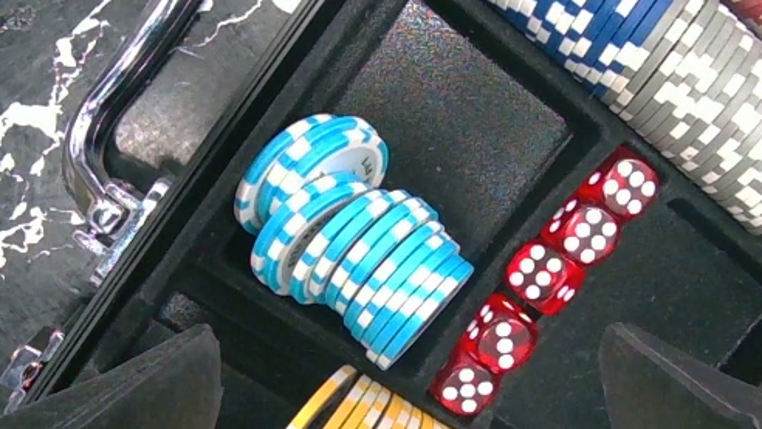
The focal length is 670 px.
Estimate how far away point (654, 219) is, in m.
0.221
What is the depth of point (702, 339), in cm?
23.6
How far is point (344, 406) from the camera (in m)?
0.187
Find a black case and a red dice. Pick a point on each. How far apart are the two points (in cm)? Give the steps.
Black case: at (394, 50), depth ≈ 19.6 cm
Red dice: at (544, 277), depth ≈ 19.8 cm
Gap across the image ≈ 8.0 cm
Depth gap = 19.8 - 19.6 = 0.2 cm
Straight-line distance = √(gap across the image² + depth gap²) = √(8.0² + 0.2²) = 8.0 cm
